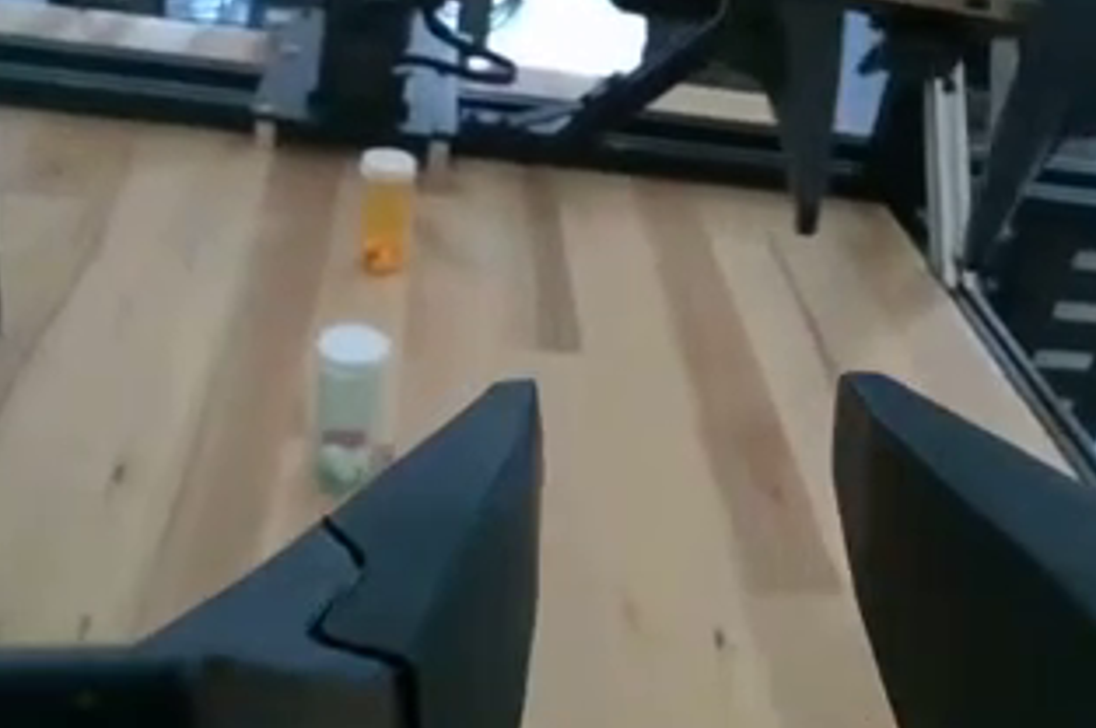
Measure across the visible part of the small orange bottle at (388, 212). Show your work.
Real size ~ 6.7 cm
Edge pixels: (388, 148), (388, 274)
Size in the image = 274 - 148 = 126 px
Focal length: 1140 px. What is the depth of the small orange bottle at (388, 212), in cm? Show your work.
Depth = focal length * real size / size in the image = 1140 * 6.7 / 126 = 60.6 cm
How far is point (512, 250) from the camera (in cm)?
64.5
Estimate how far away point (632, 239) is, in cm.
67.9
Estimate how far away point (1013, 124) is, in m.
0.266
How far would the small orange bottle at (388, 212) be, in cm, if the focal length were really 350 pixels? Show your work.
Depth = focal length * real size / size in the image = 350 * 6.7 / 126 = 18.6 cm
